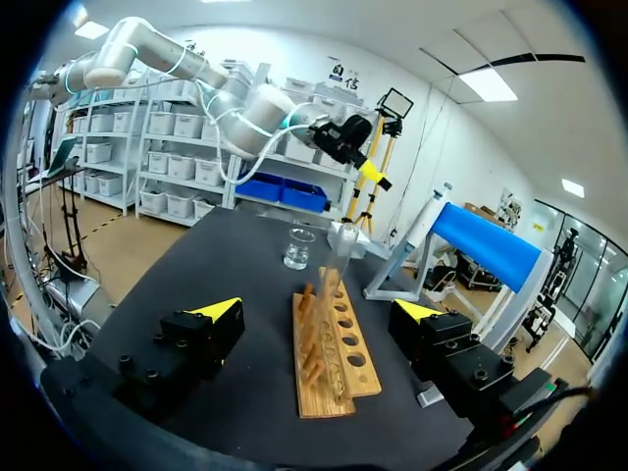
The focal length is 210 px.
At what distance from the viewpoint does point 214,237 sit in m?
0.52

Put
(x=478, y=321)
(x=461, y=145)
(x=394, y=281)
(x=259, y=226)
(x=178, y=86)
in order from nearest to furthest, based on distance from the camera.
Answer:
(x=394, y=281) < (x=259, y=226) < (x=178, y=86) < (x=478, y=321) < (x=461, y=145)

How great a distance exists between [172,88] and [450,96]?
355.2 centimetres

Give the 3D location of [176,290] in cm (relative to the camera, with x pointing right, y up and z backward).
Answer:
(-25.4, -11.1, -29.6)

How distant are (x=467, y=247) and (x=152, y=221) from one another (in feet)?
8.58

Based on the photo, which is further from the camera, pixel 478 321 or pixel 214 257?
pixel 478 321

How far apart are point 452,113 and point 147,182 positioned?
14.007 feet

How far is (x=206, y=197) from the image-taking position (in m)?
2.06

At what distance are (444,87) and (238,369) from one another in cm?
331.3

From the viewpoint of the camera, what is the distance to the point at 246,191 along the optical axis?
70.56 inches

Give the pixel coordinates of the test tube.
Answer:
(339, 257)

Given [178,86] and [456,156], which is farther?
[456,156]

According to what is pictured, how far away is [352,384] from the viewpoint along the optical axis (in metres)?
0.16

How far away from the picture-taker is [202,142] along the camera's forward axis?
1.60 meters

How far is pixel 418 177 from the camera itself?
252.1 centimetres

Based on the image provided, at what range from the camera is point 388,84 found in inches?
80.26

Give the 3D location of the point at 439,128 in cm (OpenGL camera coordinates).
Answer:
(170.5, 142.0, -230.1)

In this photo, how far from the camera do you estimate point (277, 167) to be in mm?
2276
